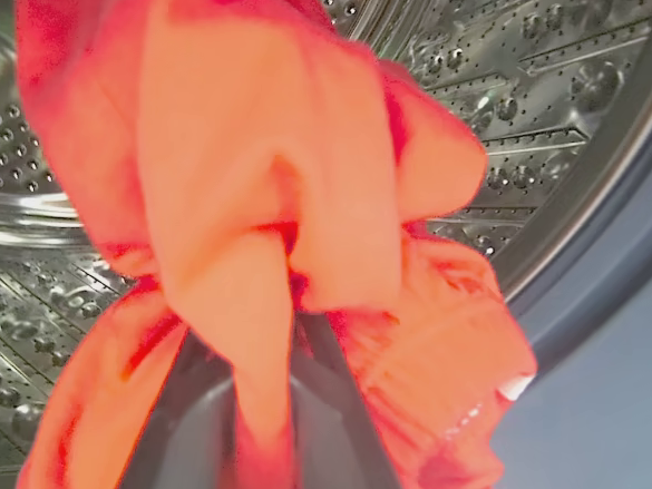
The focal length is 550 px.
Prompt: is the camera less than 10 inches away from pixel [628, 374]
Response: yes

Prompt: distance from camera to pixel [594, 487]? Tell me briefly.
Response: The depth of pixel [594, 487] is 7.5 inches.

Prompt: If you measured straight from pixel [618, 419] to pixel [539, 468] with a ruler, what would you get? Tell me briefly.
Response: The straight-line distance between pixel [618, 419] and pixel [539, 468] is 1.3 inches.

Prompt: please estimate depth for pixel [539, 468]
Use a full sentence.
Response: The distance from the camera to pixel [539, 468] comes out to 8.1 inches.

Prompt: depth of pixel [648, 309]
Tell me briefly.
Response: The camera sees pixel [648, 309] at a depth of 7.7 inches.

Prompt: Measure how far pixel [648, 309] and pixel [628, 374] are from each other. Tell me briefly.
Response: distance from pixel [648, 309] to pixel [628, 374] is roughly 0.9 inches

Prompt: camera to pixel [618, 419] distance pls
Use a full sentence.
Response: In this image, the depth of pixel [618, 419] is roughly 7.6 inches.

